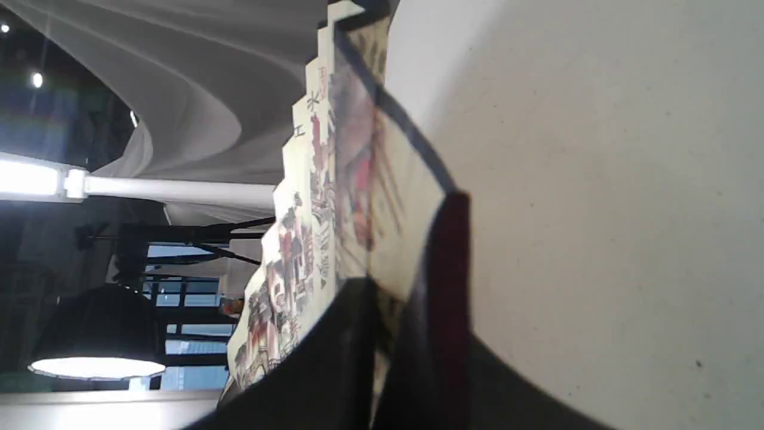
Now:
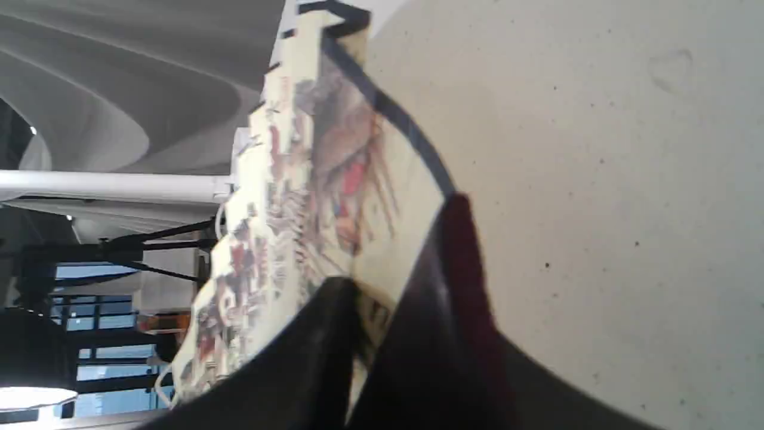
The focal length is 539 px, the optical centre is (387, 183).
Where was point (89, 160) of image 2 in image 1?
[186, 147]
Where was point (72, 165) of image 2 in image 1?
[171, 151]
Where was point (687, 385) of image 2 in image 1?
out of view
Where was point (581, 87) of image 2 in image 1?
out of view
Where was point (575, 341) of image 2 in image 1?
out of view
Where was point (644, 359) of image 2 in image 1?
out of view
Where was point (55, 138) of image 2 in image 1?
[156, 126]
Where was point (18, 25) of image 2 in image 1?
[129, 23]
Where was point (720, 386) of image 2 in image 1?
out of view
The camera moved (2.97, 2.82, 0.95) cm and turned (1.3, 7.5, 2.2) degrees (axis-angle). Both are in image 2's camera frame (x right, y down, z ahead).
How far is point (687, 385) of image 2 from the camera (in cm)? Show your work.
Same point in image 1: out of view, so can't triangulate
Estimated depth ~ 10.6 cm
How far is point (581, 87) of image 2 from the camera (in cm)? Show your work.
Same point in image 1: out of view, so can't triangulate
Estimated depth ~ 13.7 cm
